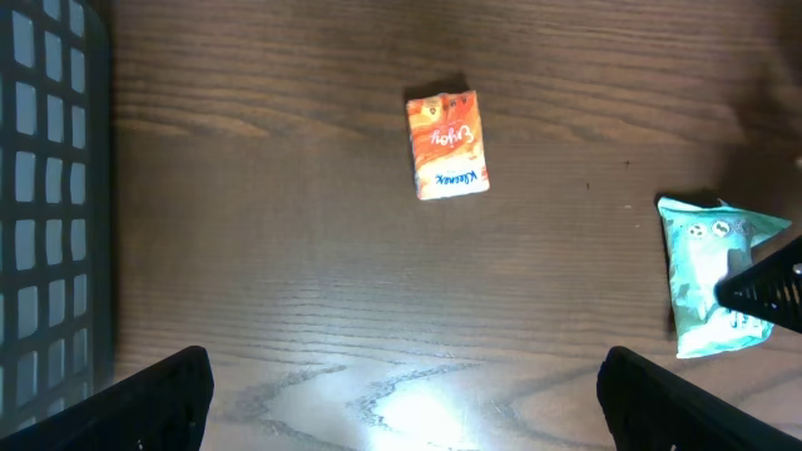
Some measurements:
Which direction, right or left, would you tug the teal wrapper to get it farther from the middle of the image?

right

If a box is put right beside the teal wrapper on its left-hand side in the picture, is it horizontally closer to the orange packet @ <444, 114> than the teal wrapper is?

yes

